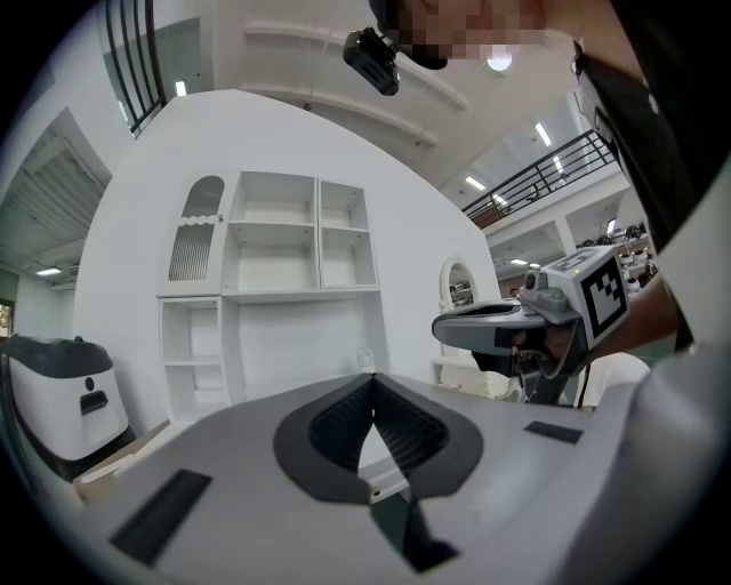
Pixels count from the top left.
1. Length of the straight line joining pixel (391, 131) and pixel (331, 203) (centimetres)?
399cm
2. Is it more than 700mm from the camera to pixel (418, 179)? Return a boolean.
true
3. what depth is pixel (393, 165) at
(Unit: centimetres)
162cm
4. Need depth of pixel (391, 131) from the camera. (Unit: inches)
128in
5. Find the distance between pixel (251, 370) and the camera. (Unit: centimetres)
74cm
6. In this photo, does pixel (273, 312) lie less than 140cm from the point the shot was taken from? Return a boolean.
true
